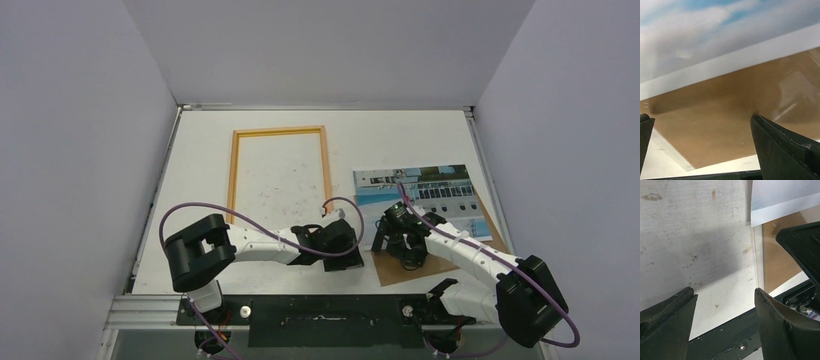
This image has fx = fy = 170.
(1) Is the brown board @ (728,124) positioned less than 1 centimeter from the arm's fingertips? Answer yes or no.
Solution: no
